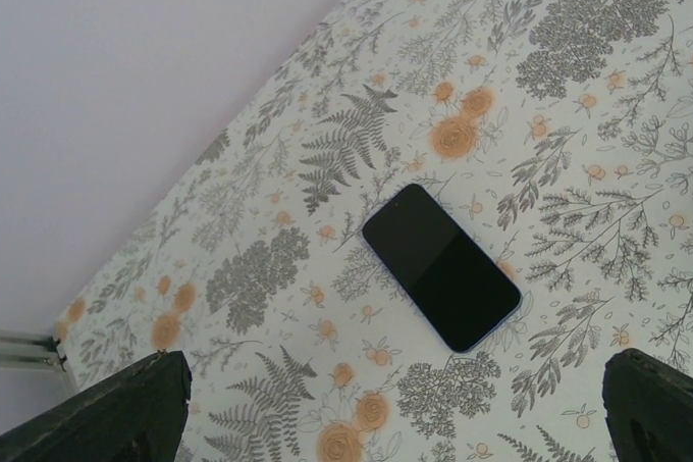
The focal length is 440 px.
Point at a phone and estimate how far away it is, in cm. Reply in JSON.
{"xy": [464, 293], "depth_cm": 35.6}
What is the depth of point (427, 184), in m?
0.41
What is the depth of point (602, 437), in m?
0.29
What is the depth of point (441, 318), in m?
0.35
